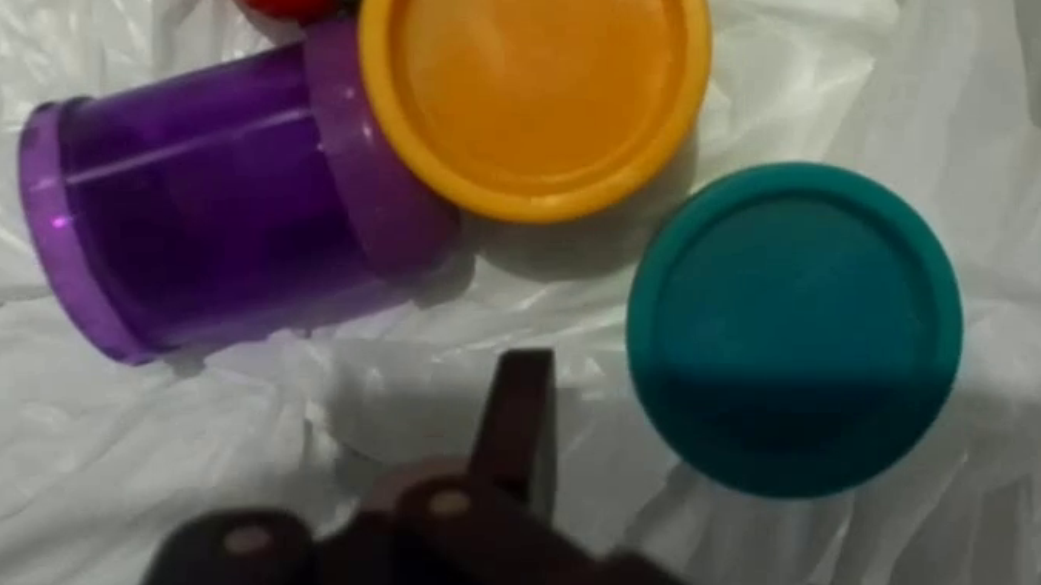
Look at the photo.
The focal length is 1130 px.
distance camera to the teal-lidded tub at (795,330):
17.4 cm
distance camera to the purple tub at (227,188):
17.8 cm
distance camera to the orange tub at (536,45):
16.8 cm
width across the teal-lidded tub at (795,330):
5.2 cm
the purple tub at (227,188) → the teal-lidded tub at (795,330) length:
9.2 cm
